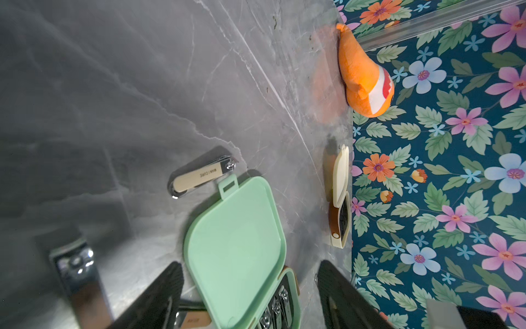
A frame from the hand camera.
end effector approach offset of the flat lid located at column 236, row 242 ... 6.1 centimeters.
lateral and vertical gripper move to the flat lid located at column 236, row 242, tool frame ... 1.7 centimeters left / 4.9 centimeters down.
